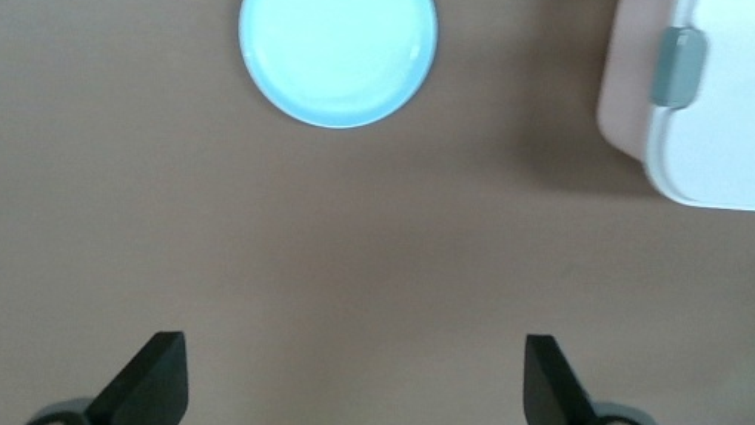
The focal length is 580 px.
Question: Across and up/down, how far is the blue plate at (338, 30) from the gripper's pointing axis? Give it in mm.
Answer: left 42 millimetres, then up 144 millimetres

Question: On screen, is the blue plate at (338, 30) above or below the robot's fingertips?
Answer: above

